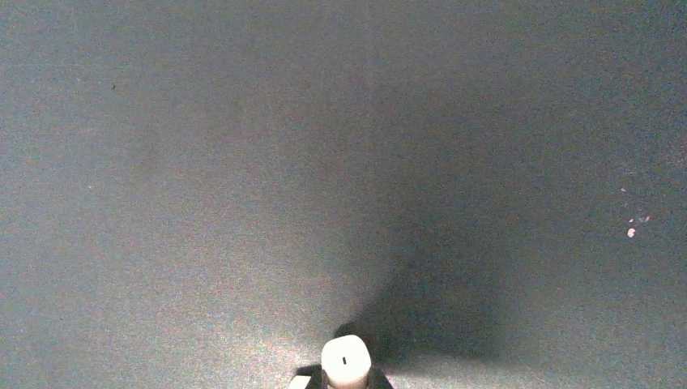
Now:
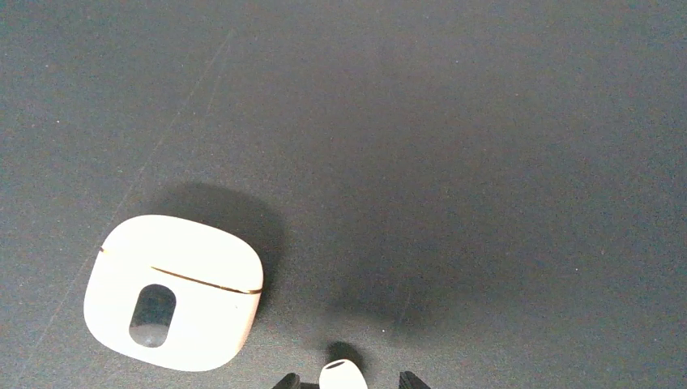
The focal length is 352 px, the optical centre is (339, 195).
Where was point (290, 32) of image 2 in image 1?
out of view
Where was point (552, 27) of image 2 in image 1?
out of view
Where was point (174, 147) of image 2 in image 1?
out of view
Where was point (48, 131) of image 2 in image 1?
out of view
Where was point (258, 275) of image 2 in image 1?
out of view
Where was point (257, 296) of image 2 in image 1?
out of view
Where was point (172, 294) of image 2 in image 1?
out of view
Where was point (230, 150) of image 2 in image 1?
out of view
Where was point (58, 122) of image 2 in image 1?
out of view
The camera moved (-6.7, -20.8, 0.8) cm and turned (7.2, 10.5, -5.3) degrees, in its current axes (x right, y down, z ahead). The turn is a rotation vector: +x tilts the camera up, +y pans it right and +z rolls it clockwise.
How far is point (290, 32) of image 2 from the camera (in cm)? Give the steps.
Match in image 1: out of view, so can't triangulate
Depth by eye ≈ 14.0 cm
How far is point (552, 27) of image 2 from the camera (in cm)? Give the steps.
Match in image 1: out of view, so can't triangulate
Depth by eye ≈ 13.9 cm
